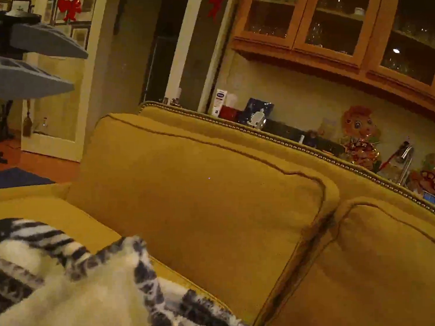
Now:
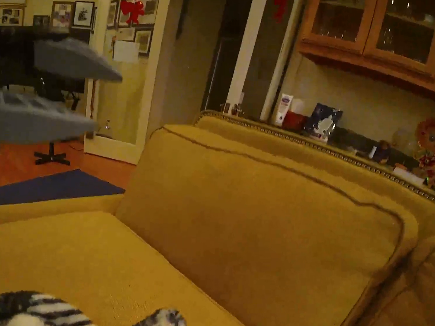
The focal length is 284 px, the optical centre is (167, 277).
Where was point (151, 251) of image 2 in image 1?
[105, 229]
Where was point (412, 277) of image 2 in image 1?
[336, 231]
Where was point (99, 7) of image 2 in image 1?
[36, 5]
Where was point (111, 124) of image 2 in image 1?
[48, 121]
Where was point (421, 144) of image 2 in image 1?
[347, 131]
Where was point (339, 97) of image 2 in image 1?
[270, 91]
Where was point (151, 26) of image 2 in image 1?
[88, 23]
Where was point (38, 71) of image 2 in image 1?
[13, 48]
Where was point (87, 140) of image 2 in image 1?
[24, 138]
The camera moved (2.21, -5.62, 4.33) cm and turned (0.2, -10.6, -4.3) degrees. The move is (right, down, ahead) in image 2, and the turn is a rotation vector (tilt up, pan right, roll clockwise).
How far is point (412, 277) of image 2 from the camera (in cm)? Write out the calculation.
Same point in image 1: (336, 231)
Lens distortion: too large to triangulate
Estimated depth ≈ 38.3 cm
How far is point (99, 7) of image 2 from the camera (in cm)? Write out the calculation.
Same point in image 1: (36, 5)
Lens distortion: too large to triangulate
Estimated depth ≈ 265.1 cm
